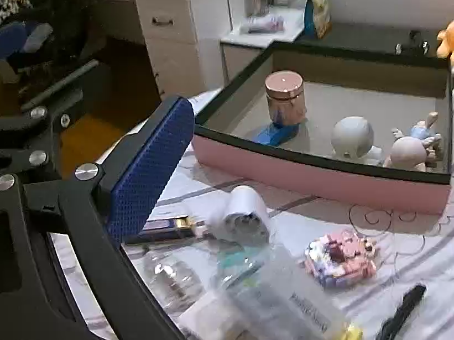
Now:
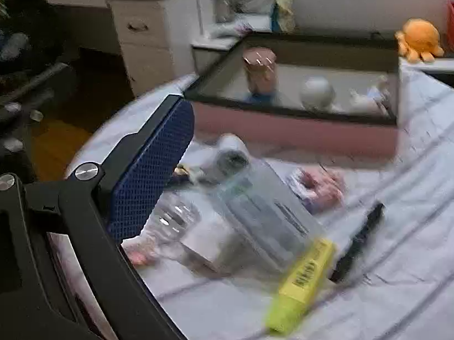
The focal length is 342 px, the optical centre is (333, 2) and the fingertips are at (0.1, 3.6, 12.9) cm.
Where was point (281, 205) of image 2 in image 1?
[298, 296]
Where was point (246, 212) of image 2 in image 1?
[255, 303]
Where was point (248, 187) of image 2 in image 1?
[259, 275]
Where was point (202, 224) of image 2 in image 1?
[203, 300]
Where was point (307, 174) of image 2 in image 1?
[334, 242]
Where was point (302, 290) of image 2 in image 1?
out of view
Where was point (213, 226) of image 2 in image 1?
[216, 305]
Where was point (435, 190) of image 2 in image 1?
out of view
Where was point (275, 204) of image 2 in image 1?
[291, 297]
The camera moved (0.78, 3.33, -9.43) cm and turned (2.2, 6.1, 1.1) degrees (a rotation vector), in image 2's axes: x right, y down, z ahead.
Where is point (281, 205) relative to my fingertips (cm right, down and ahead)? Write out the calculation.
In image 1: (298, 296)
Lens distortion: too large to triangulate
Depth ≈ 24.2 cm
Right of the camera ≈ -4.2 cm
Down from the camera ≈ 16.6 cm
From the fingertips = (right, down, depth) - fingertips = (-4.2, 16.6, 24.2) - (0.1, 3.6, 12.9) = (-4.3, 13.0, 11.3) cm
If I closed now, would that point be between the fingertips? no
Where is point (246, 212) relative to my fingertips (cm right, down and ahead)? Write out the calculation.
In image 1: (255, 303)
Lens distortion: too large to triangulate
Depth ≈ 23.4 cm
Right of the camera ≈ -7.1 cm
Down from the camera ≈ 17.1 cm
From the fingertips = (right, down, depth) - fingertips = (-7.1, 17.1, 23.4) - (0.1, 3.6, 12.9) = (-7.2, 13.5, 10.5) cm
If I closed now, would that point be between the fingertips? no
